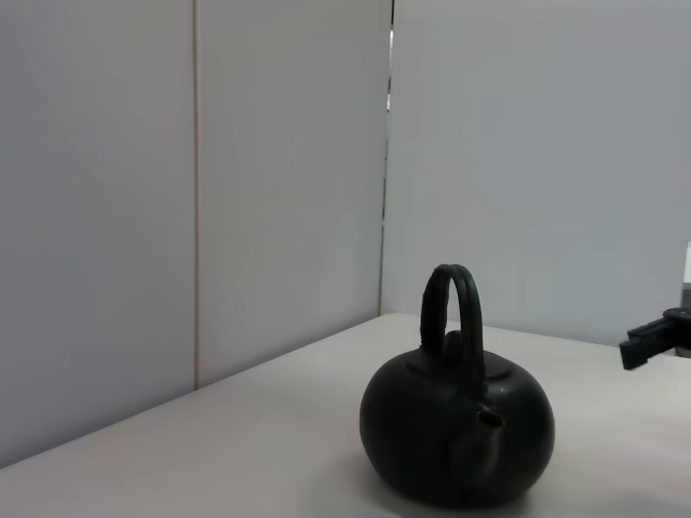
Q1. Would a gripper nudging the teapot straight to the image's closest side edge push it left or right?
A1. Right.

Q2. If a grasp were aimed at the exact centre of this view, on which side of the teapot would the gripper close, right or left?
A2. Left.

